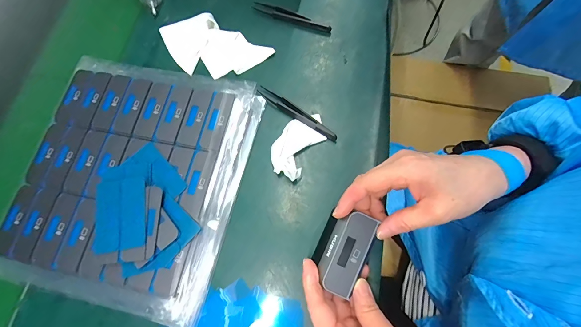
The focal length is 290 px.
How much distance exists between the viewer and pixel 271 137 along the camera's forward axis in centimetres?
33.9

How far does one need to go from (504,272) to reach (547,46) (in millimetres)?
449

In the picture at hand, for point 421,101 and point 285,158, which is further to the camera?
point 421,101

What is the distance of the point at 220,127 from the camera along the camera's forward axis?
1.073 feet

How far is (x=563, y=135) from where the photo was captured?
24.0 cm

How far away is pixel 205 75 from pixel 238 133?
9.8 cm

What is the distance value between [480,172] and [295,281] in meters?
0.20

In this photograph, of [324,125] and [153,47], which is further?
[153,47]

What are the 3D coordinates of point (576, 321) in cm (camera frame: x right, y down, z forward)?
(16.1, 8.9, 16.2)

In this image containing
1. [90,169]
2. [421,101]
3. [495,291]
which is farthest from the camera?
[421,101]

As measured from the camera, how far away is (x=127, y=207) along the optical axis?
290mm

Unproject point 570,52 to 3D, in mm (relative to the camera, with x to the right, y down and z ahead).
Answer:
(443, -176, 455)

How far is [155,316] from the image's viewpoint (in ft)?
0.91

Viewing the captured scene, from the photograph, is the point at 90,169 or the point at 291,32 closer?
the point at 90,169

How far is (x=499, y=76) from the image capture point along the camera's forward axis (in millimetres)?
819

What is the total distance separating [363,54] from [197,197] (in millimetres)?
272

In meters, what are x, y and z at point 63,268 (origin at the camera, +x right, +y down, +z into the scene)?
(-0.227, 0.105, 0.287)

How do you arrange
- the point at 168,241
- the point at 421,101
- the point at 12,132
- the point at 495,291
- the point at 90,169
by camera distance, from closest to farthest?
the point at 495,291 → the point at 168,241 → the point at 90,169 → the point at 12,132 → the point at 421,101

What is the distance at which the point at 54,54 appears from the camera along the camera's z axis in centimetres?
40.1

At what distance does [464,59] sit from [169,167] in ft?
2.88

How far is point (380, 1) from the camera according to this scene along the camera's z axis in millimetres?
391

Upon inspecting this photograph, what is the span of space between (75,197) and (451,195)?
1.210 ft

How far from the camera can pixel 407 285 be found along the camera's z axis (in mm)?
428
